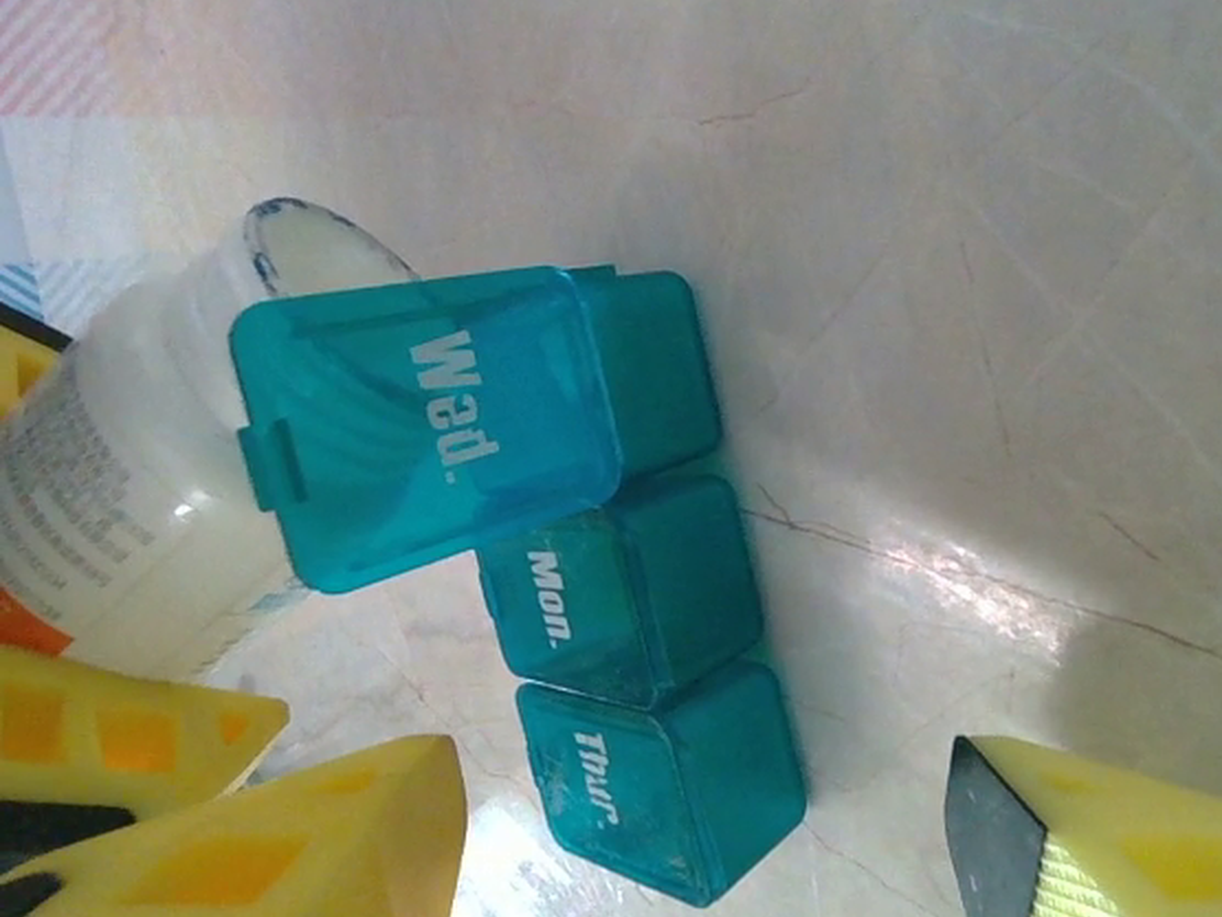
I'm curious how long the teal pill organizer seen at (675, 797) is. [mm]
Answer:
42 millimeters
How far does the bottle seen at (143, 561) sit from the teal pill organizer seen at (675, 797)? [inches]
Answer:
2.9 inches
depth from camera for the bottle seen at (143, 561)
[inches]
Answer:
4.1 inches
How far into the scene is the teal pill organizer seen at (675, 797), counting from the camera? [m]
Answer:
0.113 meters
